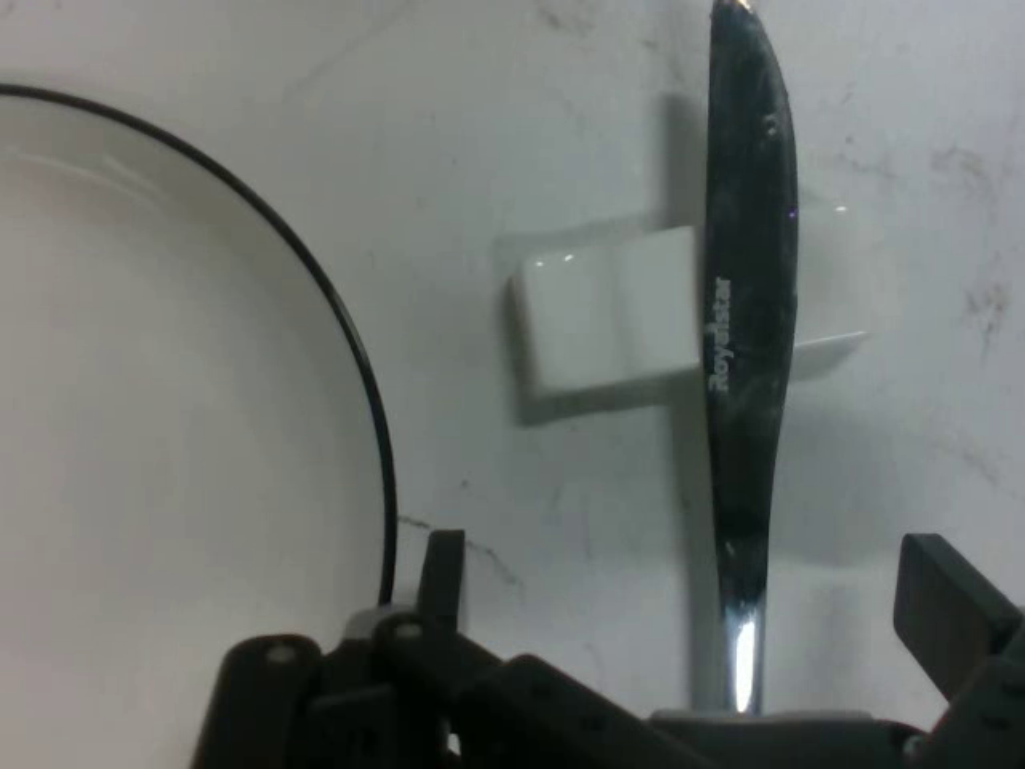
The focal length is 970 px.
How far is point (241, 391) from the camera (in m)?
0.22
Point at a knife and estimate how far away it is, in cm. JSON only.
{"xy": [748, 308], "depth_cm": 19.9}
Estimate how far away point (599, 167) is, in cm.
22.1
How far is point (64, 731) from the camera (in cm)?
21.0
